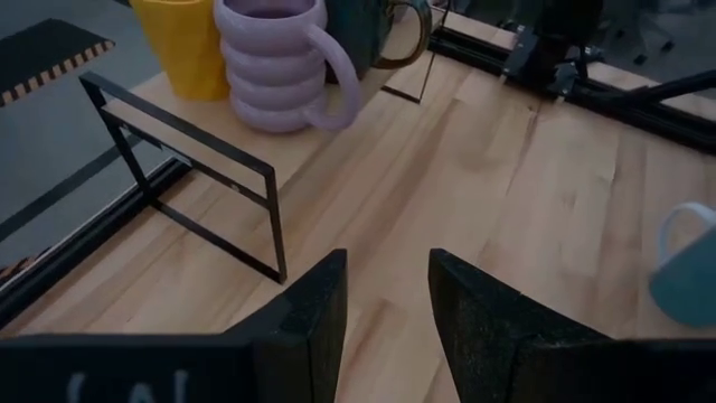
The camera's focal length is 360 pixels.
1. How should the TCP move, along its own three axes, to reach the dark mug at (361, 18)? (in centimetres) Answer in a sentence.
The move is 1.0 centimetres to the left, 10.1 centimetres up and 25.5 centimetres forward.
2. For alignment with the ribbed lilac mug at (276, 44), how much vertical motion in the tool frame does the gripper need? (in centimetres) Answer in a sentence.
I'd say 7.6 centimetres up.
3. How much further along its pointing direction must the tool tip go to reach the level of the ribbed lilac mug at (276, 44)? (in centimetres) Tell me briefly.
18.8 centimetres.
4. Do you know how far the fingertips are from the handle at (327, 122)? (in centimetres) Tell me briefly.
My estimate: 22.0 centimetres.
5. Sideways move to line up with the ribbed lilac mug at (276, 44), please. (in centimetres) Tell me briefly.
Just about 7.1 centimetres to the left.
